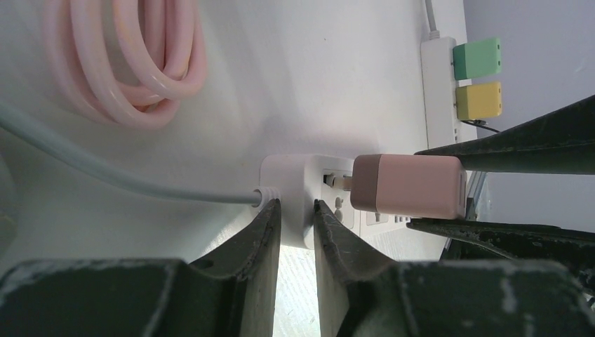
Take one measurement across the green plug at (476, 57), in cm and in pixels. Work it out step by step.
Real span ≈ 4.0 cm
Edge pixels: (475, 42), (479, 76)
Span in pixels = √((479 - 475)² + (76 - 42)²) = 34 px
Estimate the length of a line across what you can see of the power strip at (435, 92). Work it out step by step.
Real span ≈ 3.4 cm
Edge pixels: (424, 93), (454, 91)
Span in pixels = √((454 - 424)² + (93 - 91)²) = 30 px
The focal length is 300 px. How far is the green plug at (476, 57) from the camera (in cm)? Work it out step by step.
Distance from the camera = focal length × real span / span in pixels = 300 × 4.0 / 34 = 35.3 cm
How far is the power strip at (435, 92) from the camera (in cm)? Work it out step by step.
Distance from the camera = focal length × real span / span in pixels = 300 × 3.4 / 30 = 34.0 cm
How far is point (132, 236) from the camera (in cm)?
11.2
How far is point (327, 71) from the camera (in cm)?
21.1
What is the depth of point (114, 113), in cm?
9.5
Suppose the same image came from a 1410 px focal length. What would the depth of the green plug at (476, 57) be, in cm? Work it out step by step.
Distance from the camera = focal length × real span / span in pixels = 1410 × 4.0 / 34 = 165.9 cm
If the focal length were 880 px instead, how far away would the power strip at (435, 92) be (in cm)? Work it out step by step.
Distance from the camera = focal length × real span / span in pixels = 880 × 3.4 / 30 = 99.7 cm
